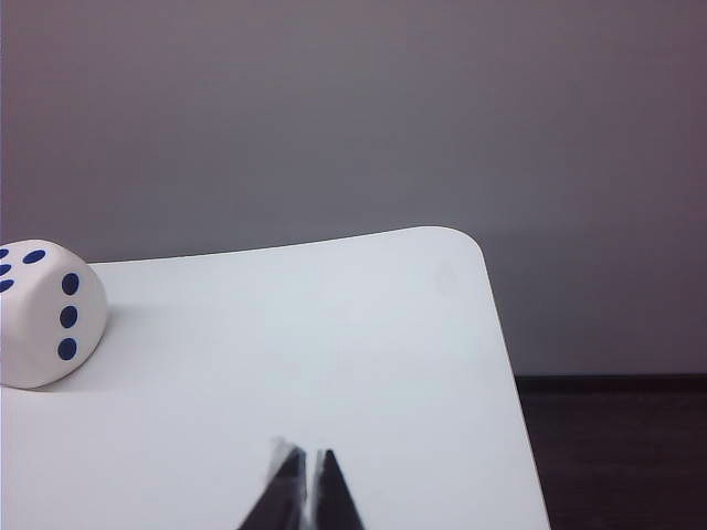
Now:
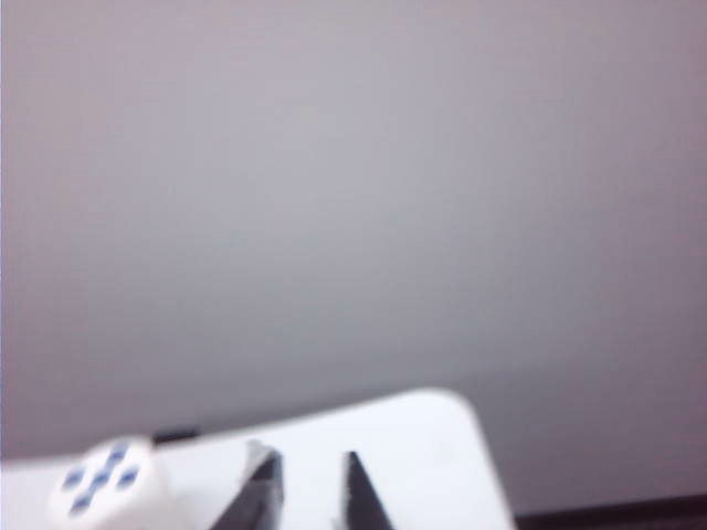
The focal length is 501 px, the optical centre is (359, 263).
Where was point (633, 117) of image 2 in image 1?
out of view
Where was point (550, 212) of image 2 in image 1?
[612, 39]
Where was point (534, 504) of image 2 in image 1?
[525, 360]
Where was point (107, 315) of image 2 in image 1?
[98, 120]
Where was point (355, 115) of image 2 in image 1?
out of view
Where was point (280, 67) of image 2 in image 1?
out of view
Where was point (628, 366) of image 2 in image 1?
[655, 232]
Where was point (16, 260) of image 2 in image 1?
out of view
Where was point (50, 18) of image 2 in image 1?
out of view
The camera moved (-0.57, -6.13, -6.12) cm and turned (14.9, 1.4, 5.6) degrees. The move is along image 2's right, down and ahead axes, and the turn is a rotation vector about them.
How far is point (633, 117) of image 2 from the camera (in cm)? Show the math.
Match in image 1: out of view, so can't triangulate
Depth ≈ 71.5 cm
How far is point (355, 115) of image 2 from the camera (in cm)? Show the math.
Match in image 1: out of view, so can't triangulate
Depth ≈ 71.2 cm
